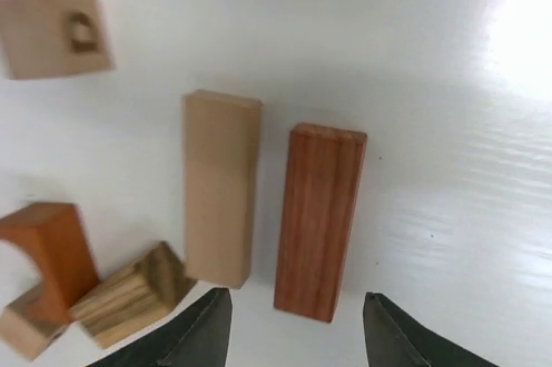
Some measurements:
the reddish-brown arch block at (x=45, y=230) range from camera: 217 millimeters.
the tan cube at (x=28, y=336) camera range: 250 millimeters.
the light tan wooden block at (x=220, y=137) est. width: 30 millimeters.
